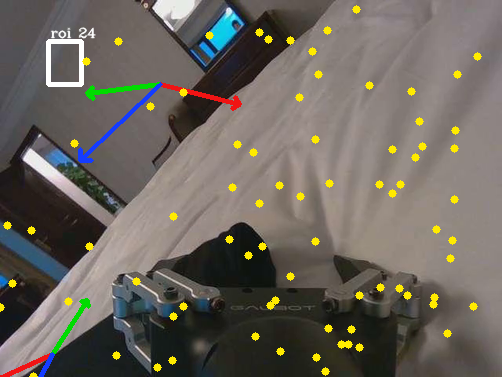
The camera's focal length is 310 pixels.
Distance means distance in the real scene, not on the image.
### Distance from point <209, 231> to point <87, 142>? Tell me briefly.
Just about 4.45 m.

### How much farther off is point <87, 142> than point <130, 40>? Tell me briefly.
Roughly 0.80 m.

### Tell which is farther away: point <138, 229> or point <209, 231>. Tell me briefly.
Point <138, 229> sits farther back.

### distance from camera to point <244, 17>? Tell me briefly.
Somewhere near 3.08 m.

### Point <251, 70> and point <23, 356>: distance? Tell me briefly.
About 2.73 m.

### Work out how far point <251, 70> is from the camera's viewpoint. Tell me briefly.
Point <251, 70> sits about 2.85 m away.

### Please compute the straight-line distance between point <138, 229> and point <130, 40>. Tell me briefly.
The distance is about 3.44 m.

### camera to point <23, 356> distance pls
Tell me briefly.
Maybe 0.56 m.

